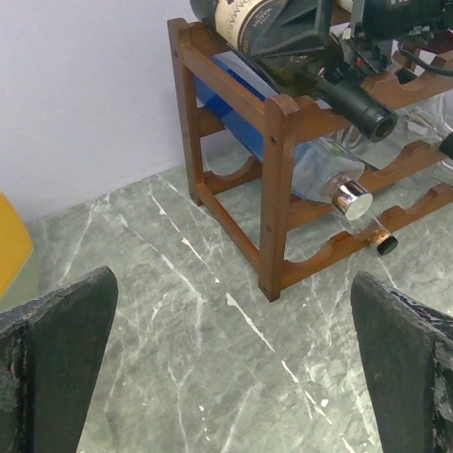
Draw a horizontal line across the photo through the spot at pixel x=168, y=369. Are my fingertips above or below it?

above

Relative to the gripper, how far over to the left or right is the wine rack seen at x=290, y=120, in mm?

37 right

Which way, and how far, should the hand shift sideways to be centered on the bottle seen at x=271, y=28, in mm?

23 right

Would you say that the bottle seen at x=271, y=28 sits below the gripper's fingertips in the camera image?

no

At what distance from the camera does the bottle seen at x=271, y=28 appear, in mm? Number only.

364

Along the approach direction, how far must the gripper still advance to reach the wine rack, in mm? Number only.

196

